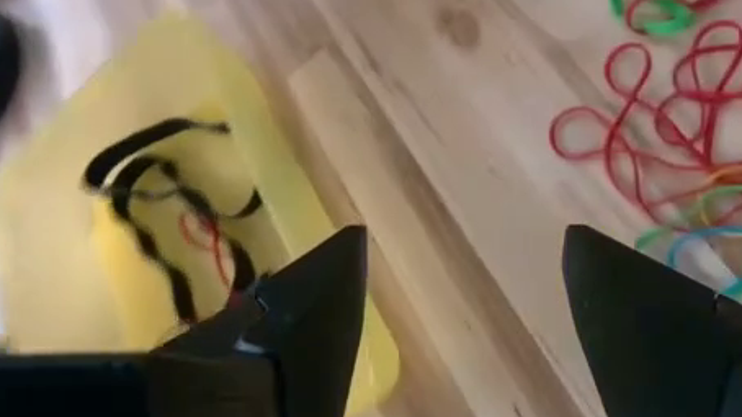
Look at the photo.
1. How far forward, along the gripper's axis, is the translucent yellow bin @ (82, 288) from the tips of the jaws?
0.199 meters
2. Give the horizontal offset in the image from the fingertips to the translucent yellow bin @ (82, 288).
Left by 0.239 meters
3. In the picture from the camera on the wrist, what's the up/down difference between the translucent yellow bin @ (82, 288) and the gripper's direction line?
Down by 0.141 meters
